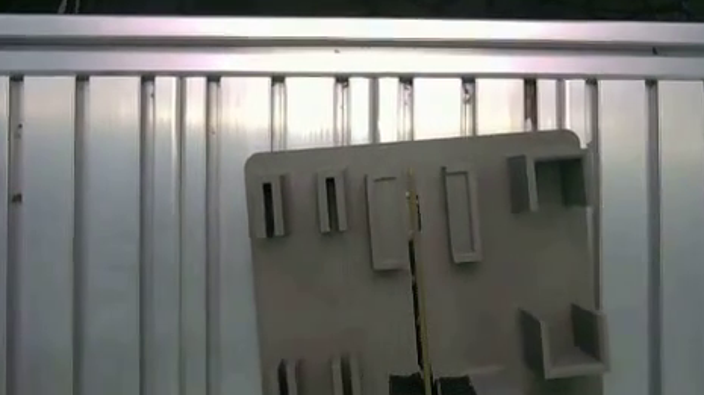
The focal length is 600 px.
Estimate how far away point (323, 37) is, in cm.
37.5
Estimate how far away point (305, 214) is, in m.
0.363
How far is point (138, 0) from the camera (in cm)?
119.4
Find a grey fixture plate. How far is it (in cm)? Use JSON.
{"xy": [492, 303], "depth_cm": 36.7}
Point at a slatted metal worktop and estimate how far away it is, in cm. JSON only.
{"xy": [93, 258], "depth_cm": 36.4}
